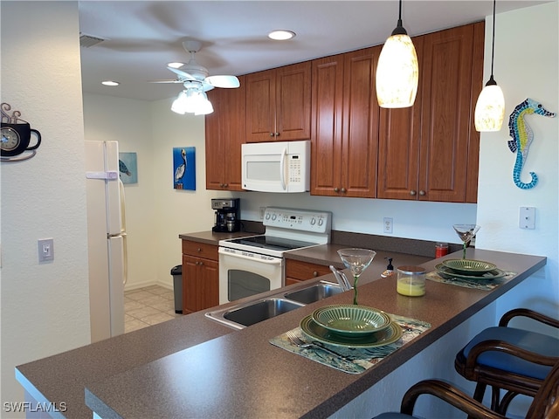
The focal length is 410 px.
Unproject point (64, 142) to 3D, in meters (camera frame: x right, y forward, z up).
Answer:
(-1.11, 2.11, 0.34)

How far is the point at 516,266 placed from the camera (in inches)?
77.7

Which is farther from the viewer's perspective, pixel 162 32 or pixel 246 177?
pixel 246 177

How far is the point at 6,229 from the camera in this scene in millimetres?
1952

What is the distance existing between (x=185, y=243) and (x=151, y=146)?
1865mm

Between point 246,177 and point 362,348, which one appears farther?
point 246,177

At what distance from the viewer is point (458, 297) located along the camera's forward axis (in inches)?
60.0

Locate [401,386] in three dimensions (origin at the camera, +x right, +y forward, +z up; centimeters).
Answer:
(45, 151, -65)

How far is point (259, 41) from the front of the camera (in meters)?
2.70

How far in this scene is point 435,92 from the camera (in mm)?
2529

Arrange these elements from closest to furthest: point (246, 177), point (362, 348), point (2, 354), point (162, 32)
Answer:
point (362, 348), point (2, 354), point (162, 32), point (246, 177)

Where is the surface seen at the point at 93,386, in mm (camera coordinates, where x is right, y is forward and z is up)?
(-396, 872, -377)

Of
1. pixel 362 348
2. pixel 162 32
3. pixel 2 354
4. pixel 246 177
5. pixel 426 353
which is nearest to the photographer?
pixel 362 348

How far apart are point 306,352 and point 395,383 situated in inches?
23.8

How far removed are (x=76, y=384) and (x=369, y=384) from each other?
813mm

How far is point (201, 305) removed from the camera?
12.8 ft

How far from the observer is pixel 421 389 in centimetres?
127

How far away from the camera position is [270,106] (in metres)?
3.46

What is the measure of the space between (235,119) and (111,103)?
1913mm

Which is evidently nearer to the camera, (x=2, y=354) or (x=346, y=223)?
(x=2, y=354)

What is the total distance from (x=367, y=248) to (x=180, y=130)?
2.81 m

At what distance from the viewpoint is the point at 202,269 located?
3.83 m

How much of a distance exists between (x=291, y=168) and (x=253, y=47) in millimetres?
954
